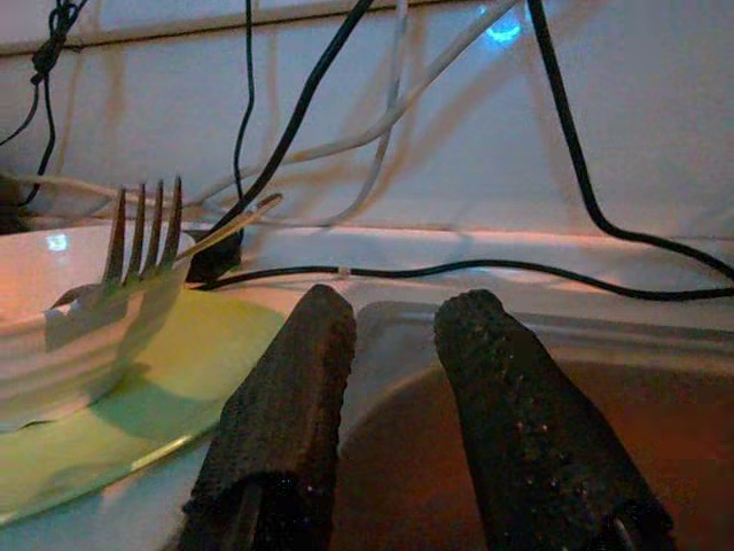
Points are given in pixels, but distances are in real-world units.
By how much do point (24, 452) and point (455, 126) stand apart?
0.980 feet

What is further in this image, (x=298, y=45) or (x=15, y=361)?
(x=298, y=45)

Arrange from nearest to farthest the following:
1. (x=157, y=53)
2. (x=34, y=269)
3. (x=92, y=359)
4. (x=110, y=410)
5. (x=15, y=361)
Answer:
(x=15, y=361)
(x=92, y=359)
(x=110, y=410)
(x=34, y=269)
(x=157, y=53)

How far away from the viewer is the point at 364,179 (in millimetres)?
357

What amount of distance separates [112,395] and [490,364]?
0.688ft

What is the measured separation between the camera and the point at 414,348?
269 mm

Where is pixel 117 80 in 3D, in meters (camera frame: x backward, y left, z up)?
(-0.394, 0.217, 0.166)

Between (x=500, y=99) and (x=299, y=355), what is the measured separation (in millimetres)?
281

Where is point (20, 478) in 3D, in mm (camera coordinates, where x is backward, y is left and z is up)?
(-172, 131, -77)

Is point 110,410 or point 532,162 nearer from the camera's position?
point 110,410

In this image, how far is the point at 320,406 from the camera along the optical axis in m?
0.07

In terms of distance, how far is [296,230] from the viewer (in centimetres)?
39.0

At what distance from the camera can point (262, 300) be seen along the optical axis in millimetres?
343

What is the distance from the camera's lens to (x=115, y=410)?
0.21 metres

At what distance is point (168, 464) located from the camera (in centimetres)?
18.1

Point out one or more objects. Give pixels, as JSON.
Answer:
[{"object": "fork", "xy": [138, 235]}]

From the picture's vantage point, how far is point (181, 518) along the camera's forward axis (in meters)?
0.16

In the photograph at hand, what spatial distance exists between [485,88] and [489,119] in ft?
0.07
